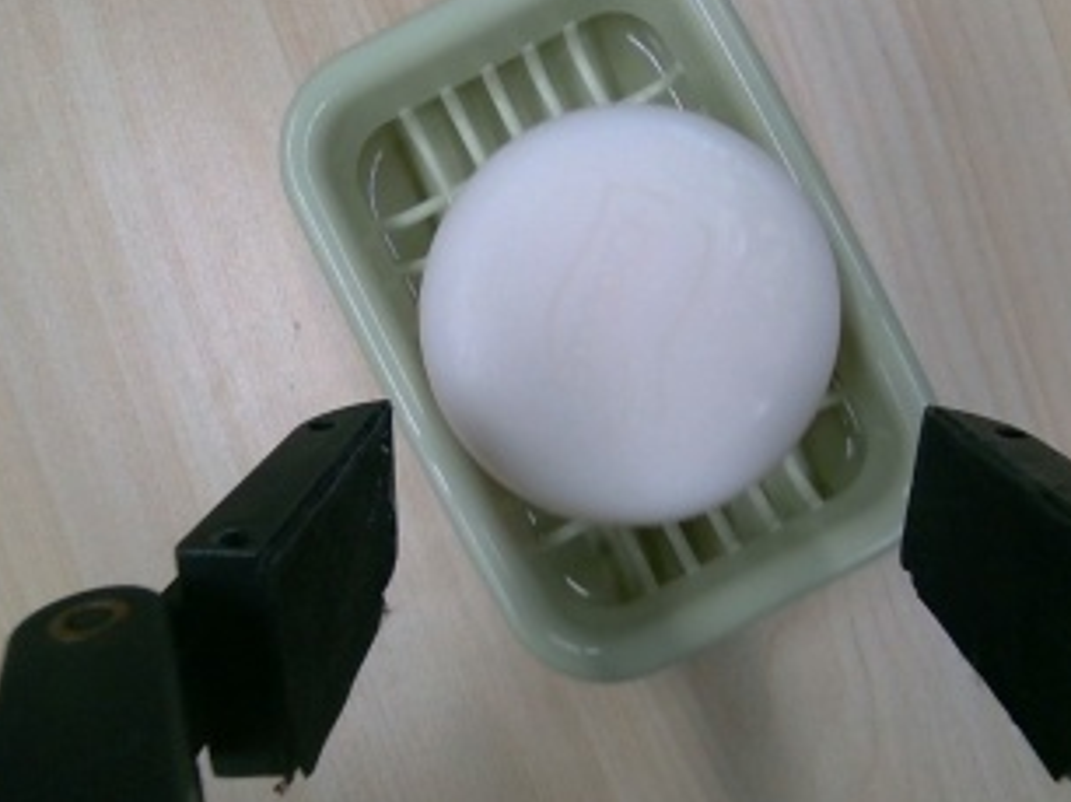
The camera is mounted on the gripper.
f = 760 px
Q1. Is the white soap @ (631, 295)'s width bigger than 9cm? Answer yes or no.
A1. no

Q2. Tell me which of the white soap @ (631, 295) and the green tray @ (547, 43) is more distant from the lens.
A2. green tray

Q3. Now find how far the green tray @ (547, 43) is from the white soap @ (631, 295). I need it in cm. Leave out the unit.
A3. 7.0

